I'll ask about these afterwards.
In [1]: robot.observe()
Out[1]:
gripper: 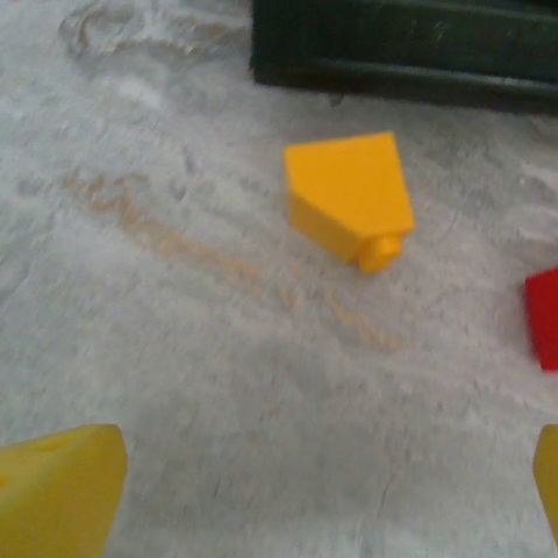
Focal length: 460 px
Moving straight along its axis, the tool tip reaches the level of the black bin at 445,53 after three inches.
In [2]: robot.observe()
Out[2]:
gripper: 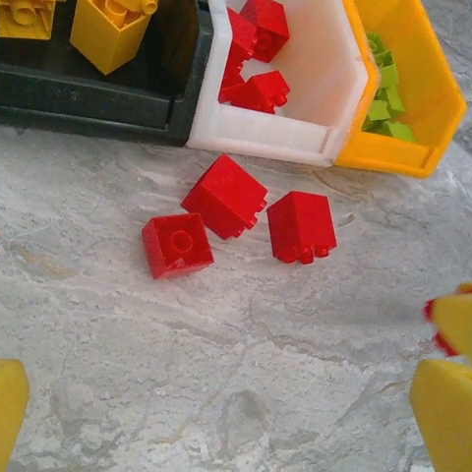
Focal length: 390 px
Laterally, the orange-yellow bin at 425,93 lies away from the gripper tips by seven inches right.
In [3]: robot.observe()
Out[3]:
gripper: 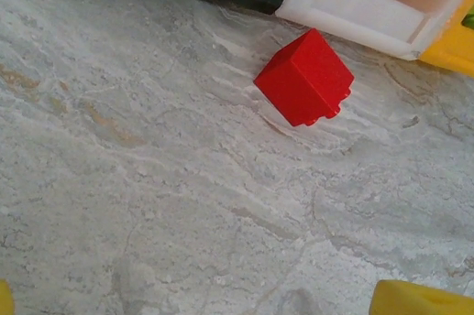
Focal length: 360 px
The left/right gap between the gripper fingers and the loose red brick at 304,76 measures two inches right.
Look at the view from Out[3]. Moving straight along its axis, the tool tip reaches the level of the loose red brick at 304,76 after five inches.
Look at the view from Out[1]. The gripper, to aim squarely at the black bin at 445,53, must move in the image up.
